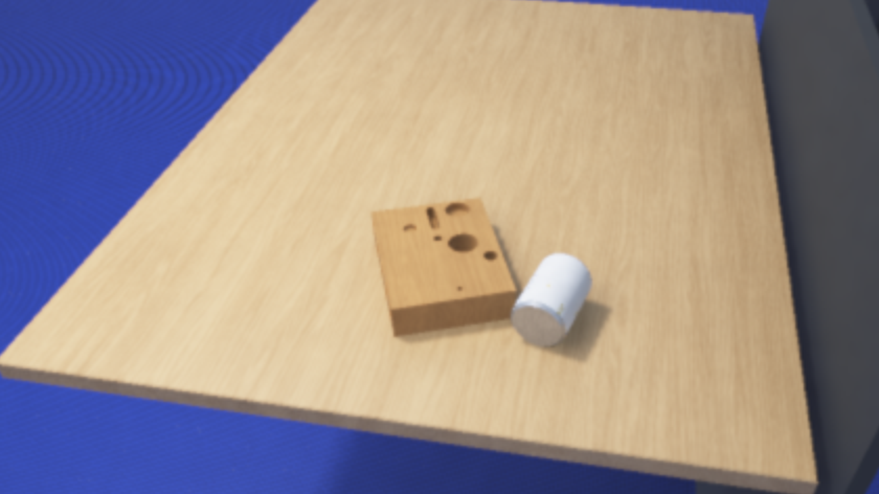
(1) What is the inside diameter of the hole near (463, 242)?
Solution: ~4.3 centimetres
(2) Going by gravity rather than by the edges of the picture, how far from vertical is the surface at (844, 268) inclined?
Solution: ~0 degrees
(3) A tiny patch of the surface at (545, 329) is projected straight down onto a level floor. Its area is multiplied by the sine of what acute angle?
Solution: ~0 degrees
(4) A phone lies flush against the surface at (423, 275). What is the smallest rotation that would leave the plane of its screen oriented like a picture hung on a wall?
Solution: ~90 degrees
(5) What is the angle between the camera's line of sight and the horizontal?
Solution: ~38 degrees
